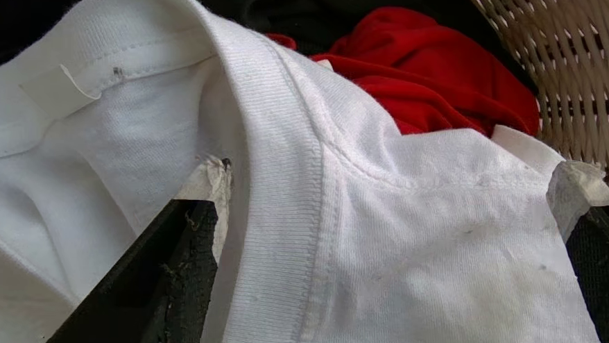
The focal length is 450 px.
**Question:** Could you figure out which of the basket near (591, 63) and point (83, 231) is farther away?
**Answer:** The basket near (591, 63) is farther.

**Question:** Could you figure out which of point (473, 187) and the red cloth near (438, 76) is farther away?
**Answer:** The red cloth near (438, 76) is farther.

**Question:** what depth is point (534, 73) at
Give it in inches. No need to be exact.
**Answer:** I'd estimate 9 in.

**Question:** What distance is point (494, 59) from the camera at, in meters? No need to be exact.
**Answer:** I'd say 0.22 m.

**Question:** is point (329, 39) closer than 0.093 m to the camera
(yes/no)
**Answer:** no

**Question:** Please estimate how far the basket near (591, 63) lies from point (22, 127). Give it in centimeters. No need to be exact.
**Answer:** Best guess: 24 cm.

